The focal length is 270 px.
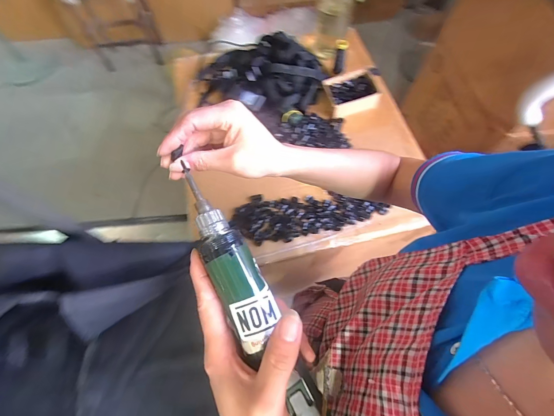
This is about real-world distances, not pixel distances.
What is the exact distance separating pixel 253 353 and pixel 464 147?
135.5 centimetres

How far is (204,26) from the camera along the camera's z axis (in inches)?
75.38

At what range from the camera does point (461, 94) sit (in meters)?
1.121

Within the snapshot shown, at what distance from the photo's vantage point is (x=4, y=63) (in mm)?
1873

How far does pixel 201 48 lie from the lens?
203.2 centimetres

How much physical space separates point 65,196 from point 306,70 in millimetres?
1546

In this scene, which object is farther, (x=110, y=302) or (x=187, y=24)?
(x=187, y=24)

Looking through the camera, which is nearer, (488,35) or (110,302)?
(110,302)

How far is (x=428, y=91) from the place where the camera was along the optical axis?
4.457ft

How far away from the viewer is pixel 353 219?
618 mm

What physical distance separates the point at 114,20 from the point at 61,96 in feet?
1.928

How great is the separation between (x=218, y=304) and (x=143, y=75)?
2132 millimetres

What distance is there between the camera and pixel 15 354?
306 millimetres

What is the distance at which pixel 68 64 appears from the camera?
1899 mm

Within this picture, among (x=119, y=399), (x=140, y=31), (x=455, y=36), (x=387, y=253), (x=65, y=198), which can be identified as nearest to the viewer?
(x=119, y=399)

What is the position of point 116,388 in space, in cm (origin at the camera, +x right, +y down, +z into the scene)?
(-15.8, 17.8, 26.7)

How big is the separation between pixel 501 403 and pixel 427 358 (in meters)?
0.042

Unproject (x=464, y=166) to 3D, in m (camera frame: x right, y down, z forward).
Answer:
(0.211, -0.046, 0.305)

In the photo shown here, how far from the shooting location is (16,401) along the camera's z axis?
286 millimetres

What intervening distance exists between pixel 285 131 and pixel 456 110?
92.8 centimetres

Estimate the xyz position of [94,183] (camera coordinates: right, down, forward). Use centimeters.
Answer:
(-107.3, -14.5, 159.6)

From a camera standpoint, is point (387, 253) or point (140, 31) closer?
point (387, 253)

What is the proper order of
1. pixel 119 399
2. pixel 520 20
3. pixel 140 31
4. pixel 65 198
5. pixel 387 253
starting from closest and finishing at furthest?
pixel 119 399 < pixel 387 253 < pixel 520 20 < pixel 65 198 < pixel 140 31
